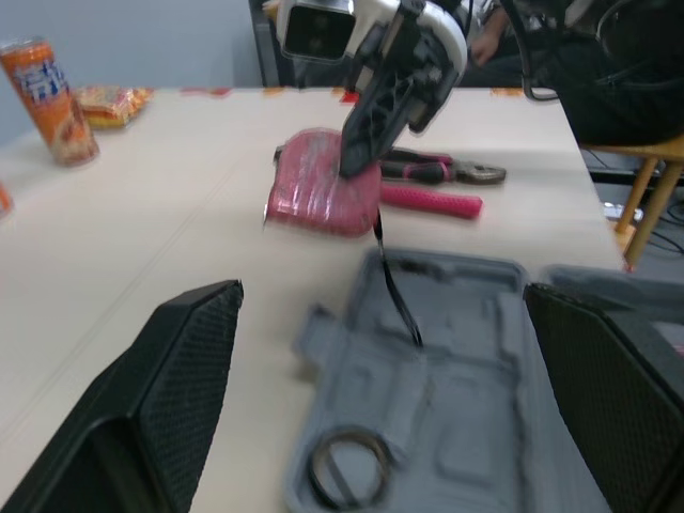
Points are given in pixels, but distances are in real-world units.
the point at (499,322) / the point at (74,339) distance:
30.8 cm
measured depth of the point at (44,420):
25.8 cm
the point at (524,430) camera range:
22.3 cm
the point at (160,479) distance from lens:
6.1 cm
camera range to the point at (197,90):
75.4 cm
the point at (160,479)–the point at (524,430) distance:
21.1 cm
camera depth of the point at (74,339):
31.0 cm
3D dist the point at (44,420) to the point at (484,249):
33.6 cm
